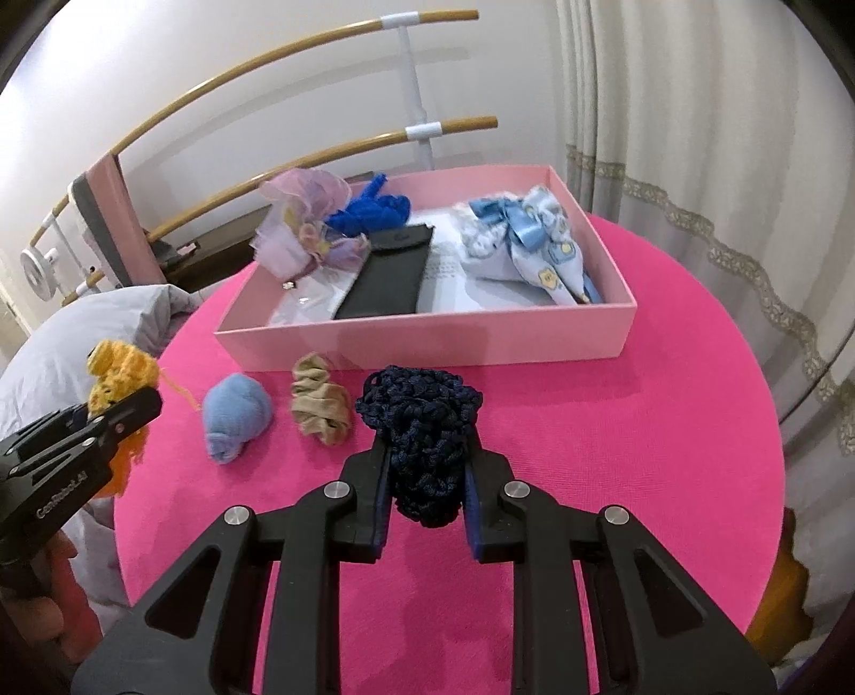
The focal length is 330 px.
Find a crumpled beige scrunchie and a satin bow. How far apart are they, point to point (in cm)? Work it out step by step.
Crumpled beige scrunchie: at (317, 406), depth ~ 17.4 cm
Satin bow: at (528, 240), depth ~ 18.7 cm
Offset in the image plane ~ 15.6 cm
Depth offset = 18.7 - 17.4 = 1.3 cm
Distance = sqrt(offset in the image plane**2 + depth offset**2) = sqrt(15.6**2 + 1.3**2) = 15.7 cm
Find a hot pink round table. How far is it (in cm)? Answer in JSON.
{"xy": [641, 455], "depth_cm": 14.8}
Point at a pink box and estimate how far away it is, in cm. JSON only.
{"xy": [427, 342], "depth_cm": 19.5}
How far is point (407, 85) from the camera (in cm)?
92.5
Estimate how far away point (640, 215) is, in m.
1.001
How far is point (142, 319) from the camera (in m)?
0.463
